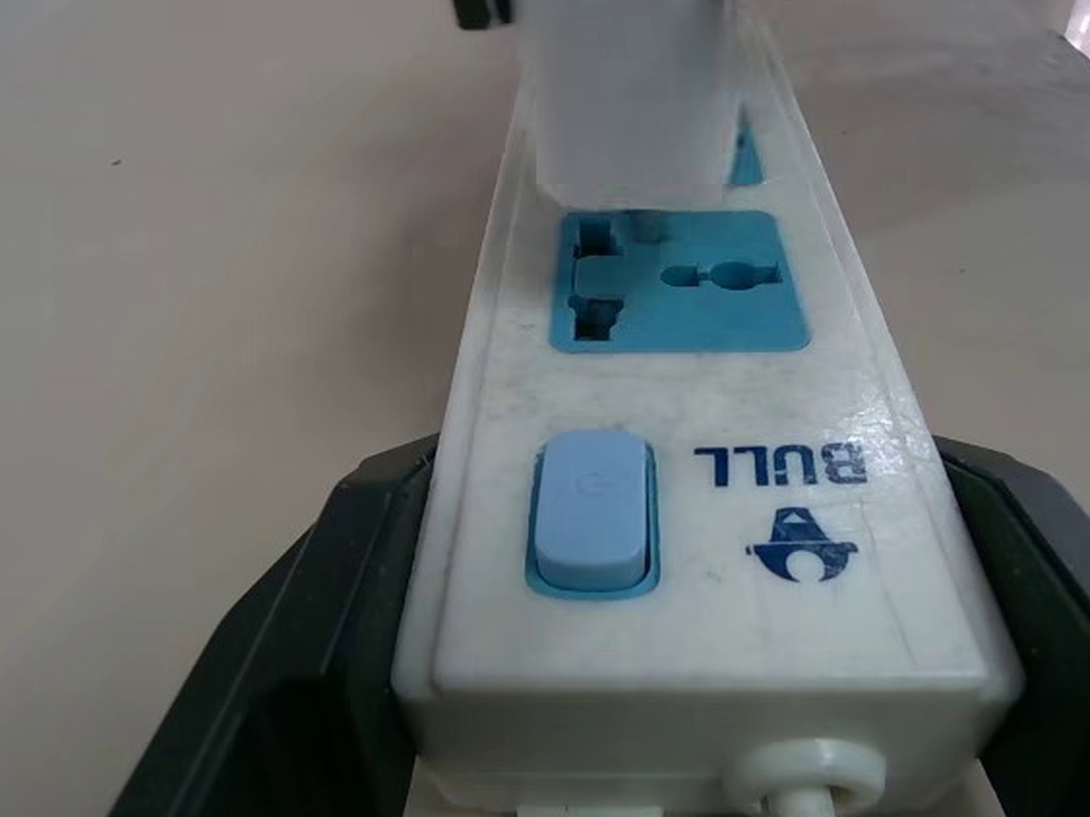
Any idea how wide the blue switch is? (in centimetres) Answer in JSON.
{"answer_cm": 1.2}
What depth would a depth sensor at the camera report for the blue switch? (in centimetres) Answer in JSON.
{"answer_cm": 7.5}
